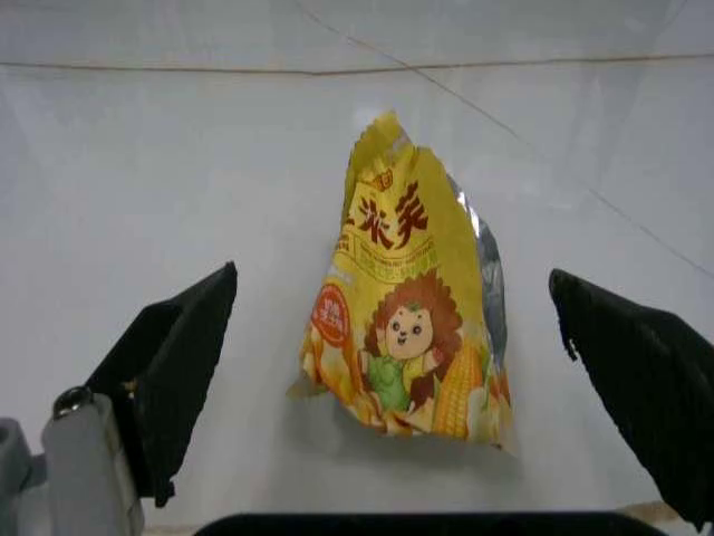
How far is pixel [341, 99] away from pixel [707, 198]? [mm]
Approx. 238 mm.
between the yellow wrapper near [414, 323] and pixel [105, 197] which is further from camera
Pixel [105, 197].
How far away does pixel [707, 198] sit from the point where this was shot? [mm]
Approx. 203 mm.
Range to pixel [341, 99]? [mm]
Approx. 289 mm.
